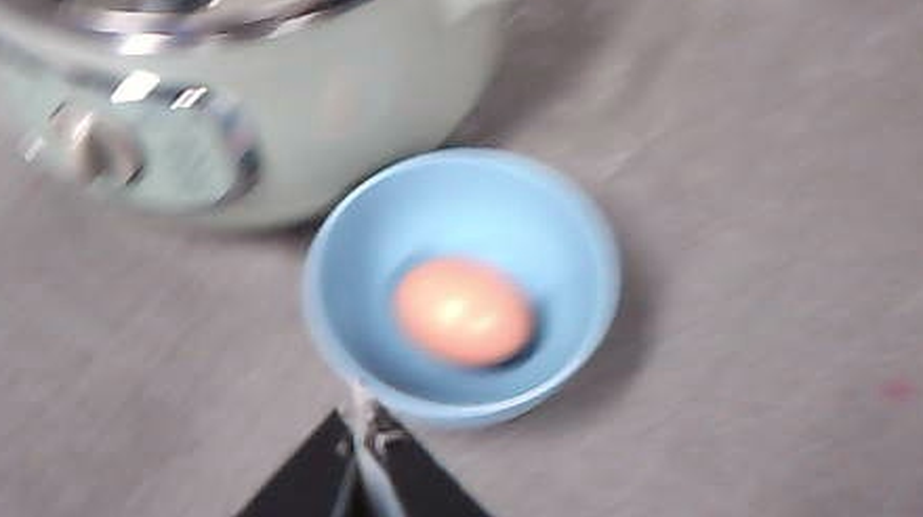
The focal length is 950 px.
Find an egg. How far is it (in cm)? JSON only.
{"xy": [461, 309], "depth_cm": 39.1}
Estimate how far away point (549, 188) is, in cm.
39.6
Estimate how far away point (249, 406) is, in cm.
41.2
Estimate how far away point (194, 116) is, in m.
0.360
